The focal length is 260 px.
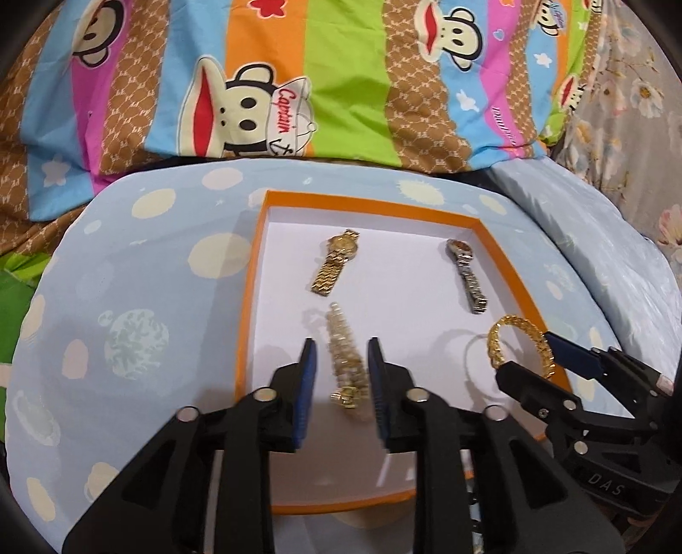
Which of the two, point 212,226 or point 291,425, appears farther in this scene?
point 212,226

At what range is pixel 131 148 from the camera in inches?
10.46

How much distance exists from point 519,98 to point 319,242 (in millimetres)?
744

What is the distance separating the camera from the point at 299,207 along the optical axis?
0.208 metres

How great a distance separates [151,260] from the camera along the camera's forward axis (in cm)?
16.6

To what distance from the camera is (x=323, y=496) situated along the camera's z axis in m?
0.094

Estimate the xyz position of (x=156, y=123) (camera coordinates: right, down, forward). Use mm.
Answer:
(-277, -232, 273)

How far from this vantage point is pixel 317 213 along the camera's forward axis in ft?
0.700

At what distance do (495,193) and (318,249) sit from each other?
0.369 metres

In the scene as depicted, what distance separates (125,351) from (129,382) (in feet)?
0.071

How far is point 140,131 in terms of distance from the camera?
26.4cm

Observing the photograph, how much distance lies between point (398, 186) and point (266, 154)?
7.53 inches

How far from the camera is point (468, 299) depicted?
195mm

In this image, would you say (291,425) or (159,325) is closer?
(291,425)

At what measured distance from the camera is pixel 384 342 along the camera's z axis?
6.27 inches

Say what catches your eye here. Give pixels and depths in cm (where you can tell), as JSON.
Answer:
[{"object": "striped cartoon-monkey blanket", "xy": [298, 76], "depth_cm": 31.7}, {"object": "orange-rimmed box", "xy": [252, 272], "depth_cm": 14.8}, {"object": "pearl bracelet", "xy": [345, 358]}, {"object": "light blue spotted cushion", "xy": [127, 298], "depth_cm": 14.1}, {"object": "silver watch", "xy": [466, 275], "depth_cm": 20.9}, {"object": "gold watch", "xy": [335, 262], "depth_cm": 19.0}]

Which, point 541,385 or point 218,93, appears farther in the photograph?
point 218,93

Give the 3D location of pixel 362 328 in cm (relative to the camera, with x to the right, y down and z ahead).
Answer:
(1.4, 3.2, 16.4)
